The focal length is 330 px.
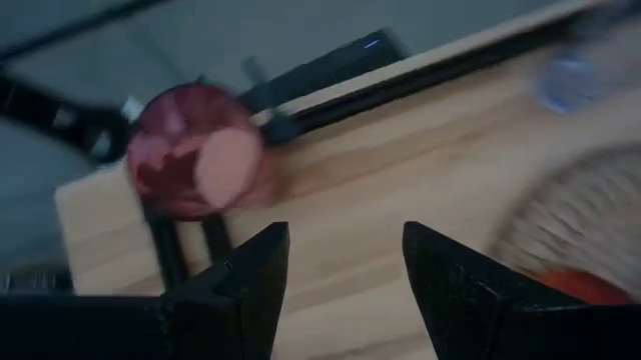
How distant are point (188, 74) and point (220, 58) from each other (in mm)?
140

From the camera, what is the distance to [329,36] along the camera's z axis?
1.246 m

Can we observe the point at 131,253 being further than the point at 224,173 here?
Yes

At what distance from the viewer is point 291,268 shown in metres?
0.344

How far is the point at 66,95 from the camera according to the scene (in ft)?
4.233

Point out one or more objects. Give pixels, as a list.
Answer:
- glass [194,164]

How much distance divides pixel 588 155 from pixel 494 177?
0.096m

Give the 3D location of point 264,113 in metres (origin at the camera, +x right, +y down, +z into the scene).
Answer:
(-0.060, -0.072, 0.335)

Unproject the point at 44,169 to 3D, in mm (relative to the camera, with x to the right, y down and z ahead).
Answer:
(-1101, -53, 1269)

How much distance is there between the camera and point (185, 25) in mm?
1301

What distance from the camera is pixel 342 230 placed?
344 mm

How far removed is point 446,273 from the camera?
0.078 meters

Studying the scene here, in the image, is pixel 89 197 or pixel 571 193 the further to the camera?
pixel 89 197

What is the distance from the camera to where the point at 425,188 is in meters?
0.343

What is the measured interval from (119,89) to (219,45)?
0.436 m

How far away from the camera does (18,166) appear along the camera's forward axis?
1287mm

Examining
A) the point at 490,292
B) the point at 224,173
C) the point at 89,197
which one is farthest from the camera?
the point at 89,197

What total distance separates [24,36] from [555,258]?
1938 millimetres
